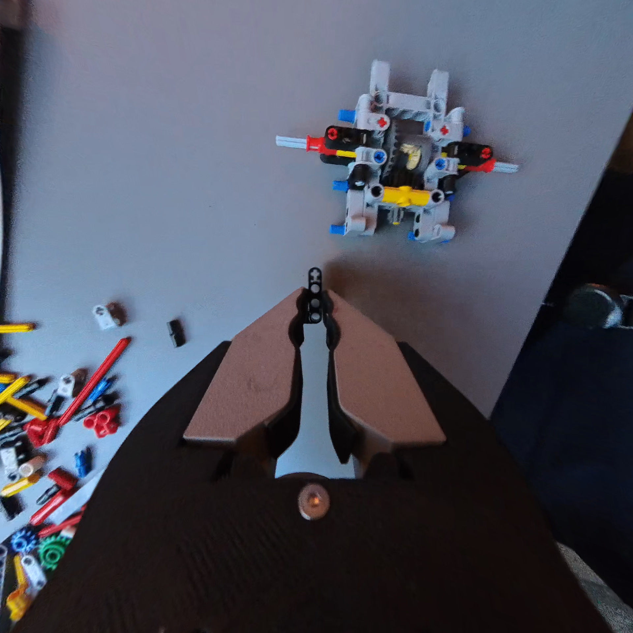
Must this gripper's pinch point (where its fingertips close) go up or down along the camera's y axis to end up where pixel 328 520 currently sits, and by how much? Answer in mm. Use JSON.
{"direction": "down", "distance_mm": 51}

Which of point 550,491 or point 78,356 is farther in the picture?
point 550,491

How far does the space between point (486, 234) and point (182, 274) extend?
0.187m

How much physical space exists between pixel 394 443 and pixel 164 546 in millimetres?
49

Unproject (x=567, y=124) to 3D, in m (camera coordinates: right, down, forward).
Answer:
(0.153, -0.117, 0.161)

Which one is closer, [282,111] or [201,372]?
[201,372]

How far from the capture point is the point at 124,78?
0.477 feet

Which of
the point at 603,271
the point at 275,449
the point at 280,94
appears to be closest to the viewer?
the point at 275,449

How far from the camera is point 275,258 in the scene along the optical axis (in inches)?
6.28

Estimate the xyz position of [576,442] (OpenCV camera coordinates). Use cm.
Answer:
(19.1, 9.3, 19.5)

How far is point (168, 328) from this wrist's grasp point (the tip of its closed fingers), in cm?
8.9

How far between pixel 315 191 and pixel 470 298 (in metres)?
0.117

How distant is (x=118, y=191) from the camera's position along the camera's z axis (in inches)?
5.93

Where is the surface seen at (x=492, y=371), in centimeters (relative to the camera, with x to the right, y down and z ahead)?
(11.5, 3.6, 17.3)

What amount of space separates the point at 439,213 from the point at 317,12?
132 millimetres

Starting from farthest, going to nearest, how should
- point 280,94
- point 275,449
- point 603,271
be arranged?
point 603,271 > point 280,94 > point 275,449

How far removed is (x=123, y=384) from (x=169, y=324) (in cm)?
4.9

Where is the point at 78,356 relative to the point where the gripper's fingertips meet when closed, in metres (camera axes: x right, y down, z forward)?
(-0.141, 0.039, 0.005)

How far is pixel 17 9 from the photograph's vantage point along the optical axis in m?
0.138

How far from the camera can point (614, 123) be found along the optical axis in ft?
0.534

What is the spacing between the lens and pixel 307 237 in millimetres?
159

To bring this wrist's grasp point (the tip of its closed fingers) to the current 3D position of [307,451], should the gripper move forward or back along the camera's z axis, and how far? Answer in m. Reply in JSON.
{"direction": "forward", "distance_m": 0.019}

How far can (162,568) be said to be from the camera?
0.042 metres

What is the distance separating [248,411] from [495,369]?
6.67 inches

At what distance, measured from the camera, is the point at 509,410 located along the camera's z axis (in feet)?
0.759

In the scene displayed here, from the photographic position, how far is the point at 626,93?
16.1cm

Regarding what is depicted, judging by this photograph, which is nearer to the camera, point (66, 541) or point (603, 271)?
point (66, 541)
